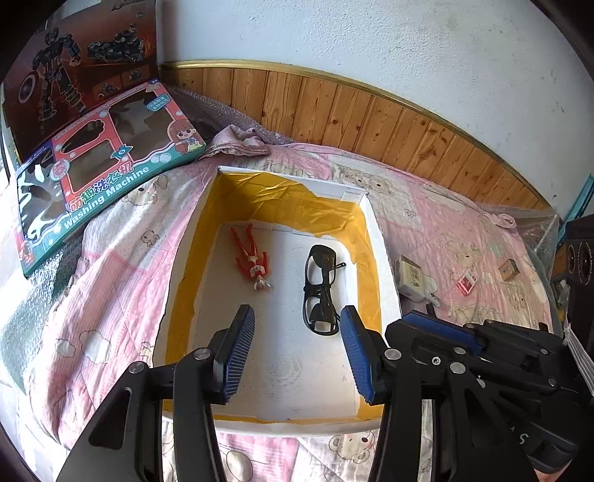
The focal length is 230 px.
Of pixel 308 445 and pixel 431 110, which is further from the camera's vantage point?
pixel 431 110

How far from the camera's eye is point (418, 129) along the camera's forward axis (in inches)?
20.32

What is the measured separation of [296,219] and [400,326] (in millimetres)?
284

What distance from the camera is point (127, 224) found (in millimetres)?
315

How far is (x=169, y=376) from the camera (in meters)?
0.067

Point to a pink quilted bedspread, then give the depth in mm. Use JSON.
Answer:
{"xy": [464, 223], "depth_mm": 576}

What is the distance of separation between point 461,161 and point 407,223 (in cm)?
35.1

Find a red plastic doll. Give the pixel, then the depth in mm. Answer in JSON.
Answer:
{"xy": [253, 260], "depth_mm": 338}

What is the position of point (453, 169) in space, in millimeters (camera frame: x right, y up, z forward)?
(514, 267, 584)

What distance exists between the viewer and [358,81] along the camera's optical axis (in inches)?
17.67

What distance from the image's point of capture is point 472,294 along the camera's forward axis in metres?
0.402

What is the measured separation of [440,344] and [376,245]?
18.9 centimetres

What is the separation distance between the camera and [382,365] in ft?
0.249

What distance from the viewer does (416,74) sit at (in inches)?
15.56

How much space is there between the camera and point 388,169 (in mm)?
616

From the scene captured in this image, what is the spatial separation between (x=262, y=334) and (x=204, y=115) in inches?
23.13

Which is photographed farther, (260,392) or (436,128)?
(436,128)

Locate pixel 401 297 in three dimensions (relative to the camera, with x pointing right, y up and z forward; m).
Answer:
(0.184, -0.082, 0.365)

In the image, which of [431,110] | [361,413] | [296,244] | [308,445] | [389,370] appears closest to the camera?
[389,370]
